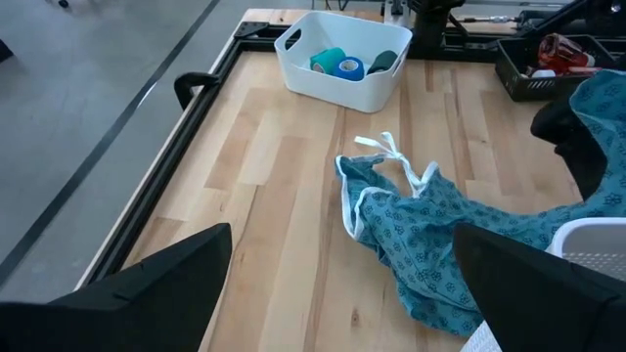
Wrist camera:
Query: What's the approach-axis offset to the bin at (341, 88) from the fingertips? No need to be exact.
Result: About 16 inches.
